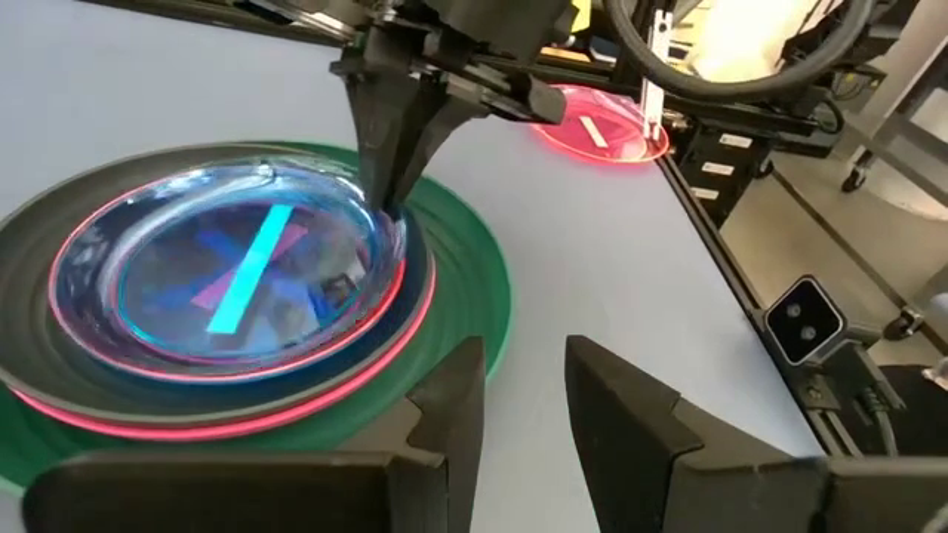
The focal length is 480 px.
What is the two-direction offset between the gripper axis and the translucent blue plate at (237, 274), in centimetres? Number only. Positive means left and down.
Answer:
(+13.1, +2.7)
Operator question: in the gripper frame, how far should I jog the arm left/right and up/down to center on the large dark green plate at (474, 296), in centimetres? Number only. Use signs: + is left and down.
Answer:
(+1.3, +4.9)
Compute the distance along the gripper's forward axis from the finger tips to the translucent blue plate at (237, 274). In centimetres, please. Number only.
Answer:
12.7
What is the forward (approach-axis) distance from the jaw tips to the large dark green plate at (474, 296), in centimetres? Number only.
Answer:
15.0
